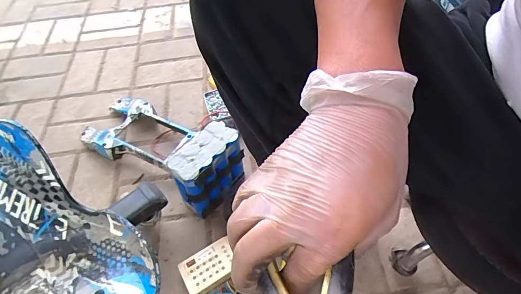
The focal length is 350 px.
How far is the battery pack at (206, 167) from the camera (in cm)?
65.8
